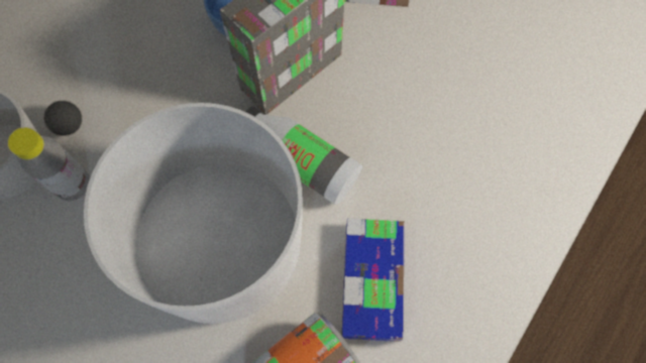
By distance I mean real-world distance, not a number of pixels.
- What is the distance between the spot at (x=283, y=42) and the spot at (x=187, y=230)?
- 0.239 m.
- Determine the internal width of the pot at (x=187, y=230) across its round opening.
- 0.195 m.
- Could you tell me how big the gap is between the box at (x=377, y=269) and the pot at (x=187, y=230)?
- 0.050 m.
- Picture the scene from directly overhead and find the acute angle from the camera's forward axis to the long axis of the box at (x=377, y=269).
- 3 degrees.
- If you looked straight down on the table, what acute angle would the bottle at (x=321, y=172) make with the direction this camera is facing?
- 55 degrees.
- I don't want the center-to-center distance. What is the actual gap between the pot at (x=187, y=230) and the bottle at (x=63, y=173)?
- 0.069 m.
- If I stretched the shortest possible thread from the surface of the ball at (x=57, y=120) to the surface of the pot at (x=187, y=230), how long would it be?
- 0.120 m.
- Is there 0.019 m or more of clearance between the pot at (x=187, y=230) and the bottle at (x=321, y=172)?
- No.
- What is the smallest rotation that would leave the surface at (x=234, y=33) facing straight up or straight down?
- 90 degrees.
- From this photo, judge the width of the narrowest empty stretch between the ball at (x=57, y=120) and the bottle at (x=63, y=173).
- 0.033 m.
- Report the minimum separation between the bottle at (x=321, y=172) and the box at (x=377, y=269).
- 0.021 m.
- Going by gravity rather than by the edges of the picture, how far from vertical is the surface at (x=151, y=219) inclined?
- 90 degrees.
